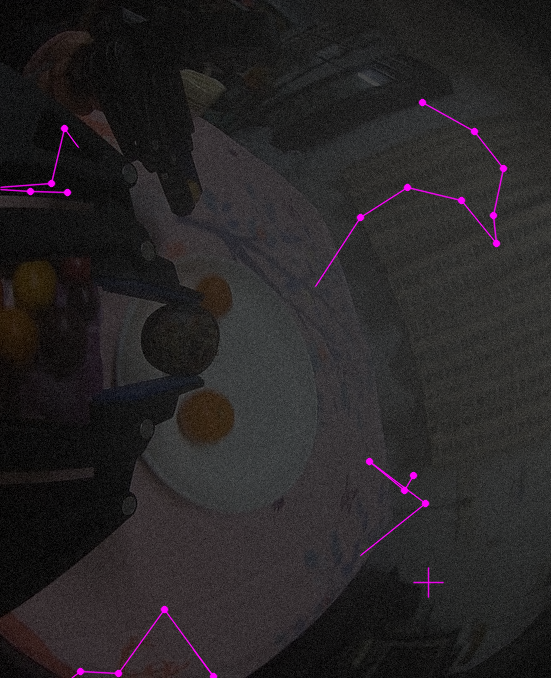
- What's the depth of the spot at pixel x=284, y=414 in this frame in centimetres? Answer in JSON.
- {"estimate_cm": 30.9}
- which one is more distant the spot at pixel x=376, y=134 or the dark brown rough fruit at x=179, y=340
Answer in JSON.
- {"estimate": "spot at pixel x=376, y=134"}
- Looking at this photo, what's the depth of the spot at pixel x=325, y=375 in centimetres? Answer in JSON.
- {"estimate_cm": 42.8}
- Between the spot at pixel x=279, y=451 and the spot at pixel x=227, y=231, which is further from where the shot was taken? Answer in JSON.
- {"estimate": "spot at pixel x=227, y=231"}
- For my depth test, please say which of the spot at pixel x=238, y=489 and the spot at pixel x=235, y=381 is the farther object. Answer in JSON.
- {"estimate": "spot at pixel x=235, y=381"}
